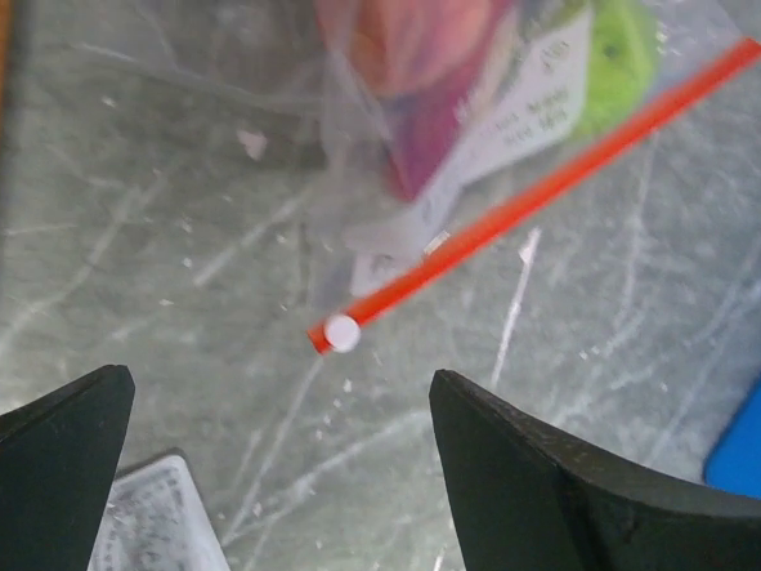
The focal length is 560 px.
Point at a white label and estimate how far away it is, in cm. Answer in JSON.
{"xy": [532, 119], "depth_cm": 23.8}
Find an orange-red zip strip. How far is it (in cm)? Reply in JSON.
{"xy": [441, 261], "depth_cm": 27.1}
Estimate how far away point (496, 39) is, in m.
0.208
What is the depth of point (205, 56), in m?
0.237
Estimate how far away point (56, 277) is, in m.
0.237
